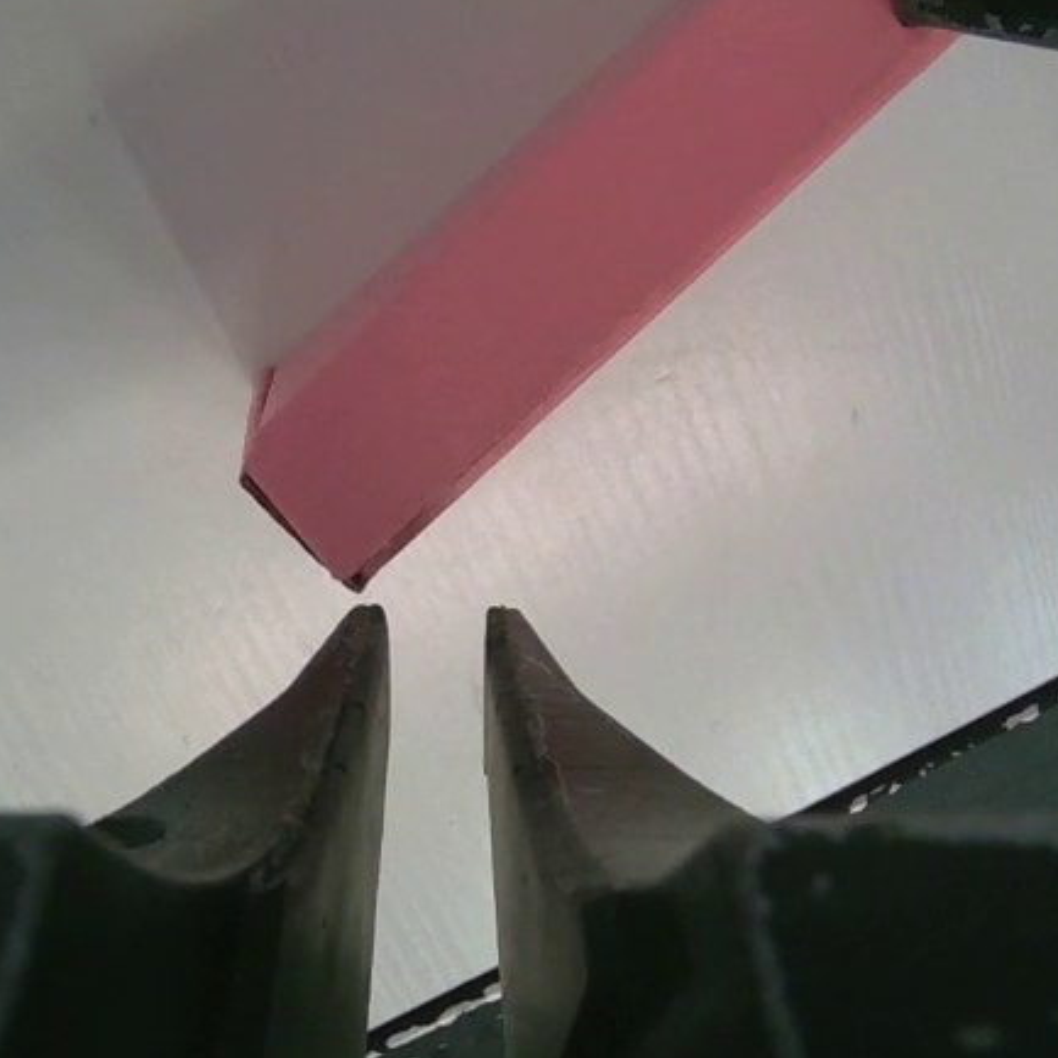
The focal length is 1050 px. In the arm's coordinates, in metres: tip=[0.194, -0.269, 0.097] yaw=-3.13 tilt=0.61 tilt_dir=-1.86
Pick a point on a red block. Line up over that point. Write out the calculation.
Red block: pixel (731, 96)
Where the gripper would land: (356, 468)
Error right in the picture: about 0.041 m
Error up in the picture: about 0.072 m
Picture right, in the arm's axes = (cos(yaw), sin(yaw)) = (cos(-3.13), sin(-3.13)) = (-1.000, -0.012)
Picture up, in the arm's axes = (-sin(yaw), cos(yaw)) = (0.012, -1.000)
Move = error right * picture right + error up * picture up = 0.041 * (-1.000, -0.012) + 0.072 * (0.012, -1.000) = (-0.040, -0.072) m
Target = tip + move = (0.194, -0.269) + (-0.040, -0.072) = (0.154, -0.341) m
Length of the move = sqrt((-0.040)^2 + (-0.072)^2) = 0.082 m
Already lined up (within 0.02 m)? 0.082 >= 0.02, so no
